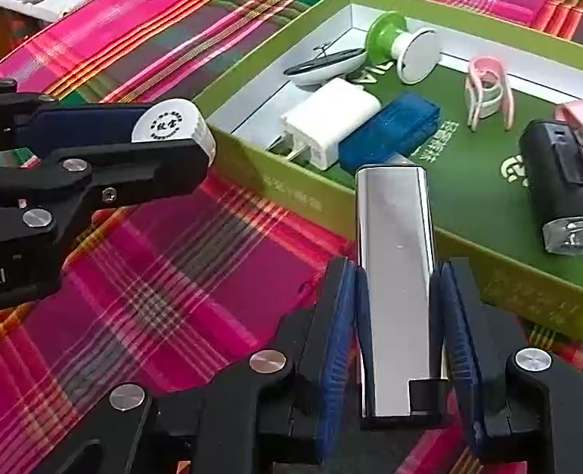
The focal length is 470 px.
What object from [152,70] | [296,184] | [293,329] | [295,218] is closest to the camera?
[293,329]

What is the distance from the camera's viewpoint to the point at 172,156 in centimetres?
13.8

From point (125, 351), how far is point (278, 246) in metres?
0.08

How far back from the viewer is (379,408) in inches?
4.19

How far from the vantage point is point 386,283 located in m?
0.12

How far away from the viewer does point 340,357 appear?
9.0 cm

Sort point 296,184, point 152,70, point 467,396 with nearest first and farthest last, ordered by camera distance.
1. point 467,396
2. point 296,184
3. point 152,70

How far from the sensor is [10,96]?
14.1 cm

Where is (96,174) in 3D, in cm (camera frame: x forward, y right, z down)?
(12.0, -5.5, -1.5)

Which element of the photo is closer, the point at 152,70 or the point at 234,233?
the point at 234,233

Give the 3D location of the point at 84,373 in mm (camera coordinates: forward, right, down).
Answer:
(179, -90, 60)

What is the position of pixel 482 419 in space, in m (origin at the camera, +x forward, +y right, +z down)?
(0.070, 0.030, 0.032)

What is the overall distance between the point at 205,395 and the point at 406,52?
0.660 ft

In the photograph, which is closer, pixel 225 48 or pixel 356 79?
pixel 356 79

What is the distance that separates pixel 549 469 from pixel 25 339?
0.21 meters

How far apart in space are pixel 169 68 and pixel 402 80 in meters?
0.16

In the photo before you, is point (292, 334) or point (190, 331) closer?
point (292, 334)

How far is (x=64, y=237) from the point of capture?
0.313 ft

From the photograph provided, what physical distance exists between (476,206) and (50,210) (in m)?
0.17

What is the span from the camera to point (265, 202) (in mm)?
214

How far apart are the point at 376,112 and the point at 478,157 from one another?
0.176ft

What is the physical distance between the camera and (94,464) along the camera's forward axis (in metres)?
0.07

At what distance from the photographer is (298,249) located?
0.646ft
